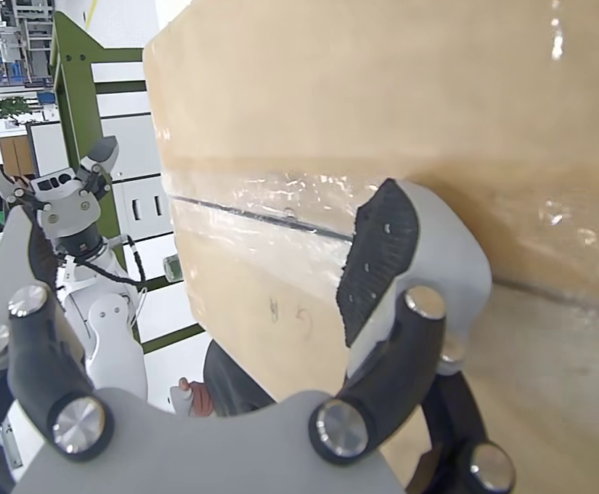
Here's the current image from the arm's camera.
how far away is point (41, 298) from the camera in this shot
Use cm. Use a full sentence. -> The distance from the camera to point (41, 298) comes out to 7.1 centimeters.
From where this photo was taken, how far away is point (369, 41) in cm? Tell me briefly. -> The depth of point (369, 41) is 9.6 centimeters.
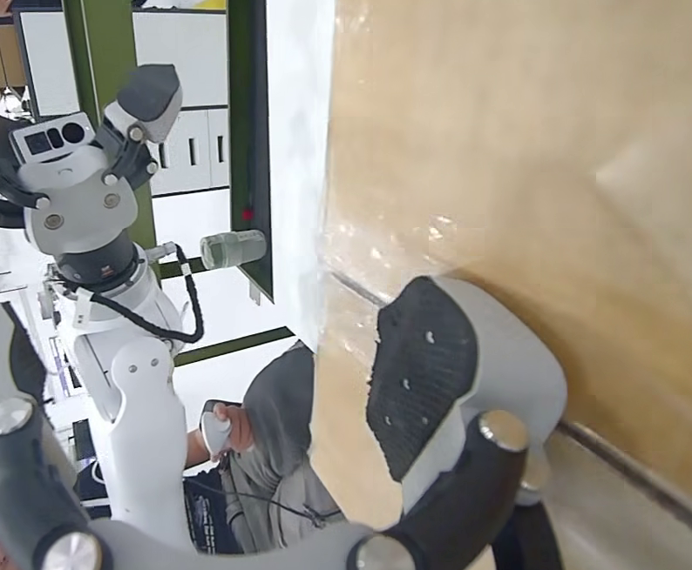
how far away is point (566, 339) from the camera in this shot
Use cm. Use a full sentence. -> The distance from the camera to point (566, 339) comes out to 8.7 centimeters.
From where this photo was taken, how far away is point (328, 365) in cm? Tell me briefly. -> The depth of point (328, 365) is 16.7 centimeters.
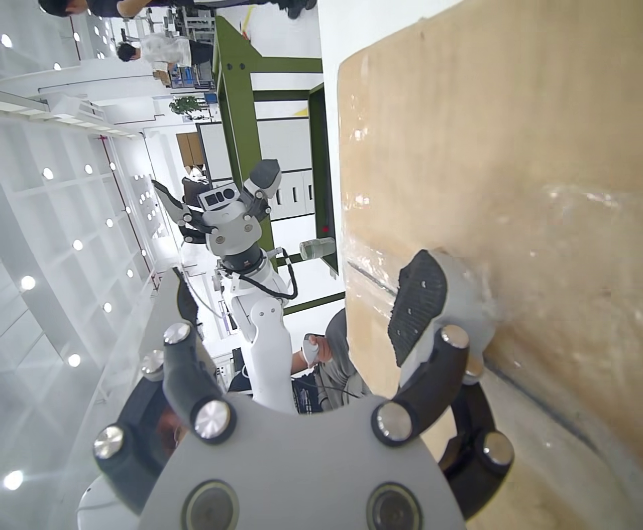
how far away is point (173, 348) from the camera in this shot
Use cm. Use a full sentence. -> The distance from the camera to point (173, 348) comes out to 7.3 centimeters.
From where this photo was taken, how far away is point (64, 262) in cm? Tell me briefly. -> The depth of point (64, 262) is 410.3 centimeters.
